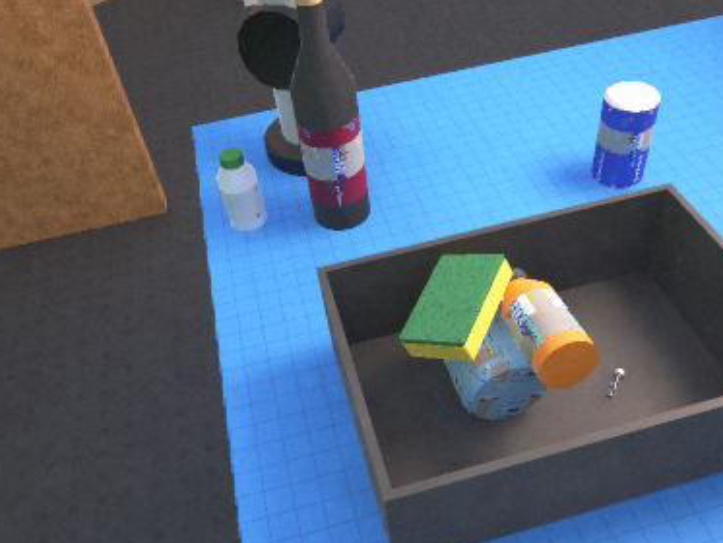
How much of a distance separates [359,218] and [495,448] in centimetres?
37.2

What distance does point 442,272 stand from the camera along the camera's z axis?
65.8 centimetres

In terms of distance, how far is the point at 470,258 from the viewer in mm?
652

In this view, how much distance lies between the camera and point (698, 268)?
0.689m

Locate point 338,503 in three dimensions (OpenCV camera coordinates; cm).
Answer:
(-2.1, 21.4, 62.8)

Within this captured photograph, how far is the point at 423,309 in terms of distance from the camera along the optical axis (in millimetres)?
634

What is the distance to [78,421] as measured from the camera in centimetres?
152.0

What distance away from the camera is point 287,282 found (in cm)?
84.6

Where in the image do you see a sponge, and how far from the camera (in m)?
(456, 307), 0.614 m

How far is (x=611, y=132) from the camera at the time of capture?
85.6 cm

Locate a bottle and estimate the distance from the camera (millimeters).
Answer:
(326, 119), 791 millimeters

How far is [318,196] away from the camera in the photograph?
0.876 meters

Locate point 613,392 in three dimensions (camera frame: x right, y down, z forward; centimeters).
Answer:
(24.9, 12.0, 67.2)

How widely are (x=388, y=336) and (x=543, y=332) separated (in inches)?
9.04

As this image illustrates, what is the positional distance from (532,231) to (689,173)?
34.4 cm

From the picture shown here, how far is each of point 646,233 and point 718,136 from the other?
12.61 inches
